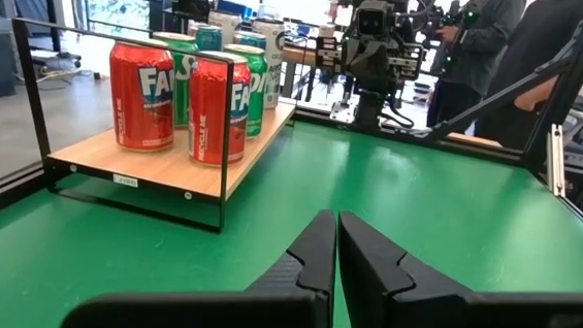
Estimate depth: point <91, 6>. (Unit: inches) No need to be exact. Tell me briefly.
Around 146 inches.
So how far away from us is point <353, 273> in this picture in inches? No need to be exact. Tell me briefly.
Maybe 3 inches.
Which is closer to where the photo was taken from, point <418, 217> or point <284, 2>? Tell me briefly.
It looks like point <418, 217> is nearer.
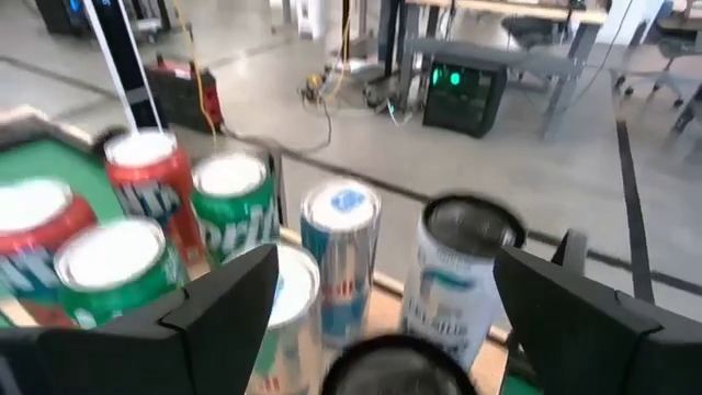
Estimate depth: point <468, 147>. (Unit: inches) No need to be exact. Tell me briefly.
Around 97 inches.
So how far away from us is point <392, 149> in this picture in inches? No need to be exact. Tell me briefly.
Maybe 96 inches.
Which is closer to where the photo was taken from, point <603, 192> or point <494, 41>? Tell me briefly.
It looks like point <603, 192> is nearer.
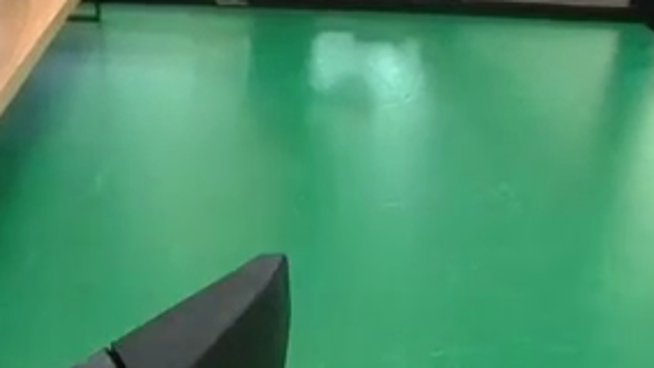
Estimate depth: point <227, 193>. (Unit: inches) No need to be exact. Tell me briefly.
Around 17 inches.
So how far away from us is point <17, 288> in this picture in inches? No need to be exact. Tell me briefly.
Maybe 14 inches.
Which is closer to where the photo was taken from, point <142, 96> or point <329, 8>? Tell me briefly.
It looks like point <142, 96> is nearer.
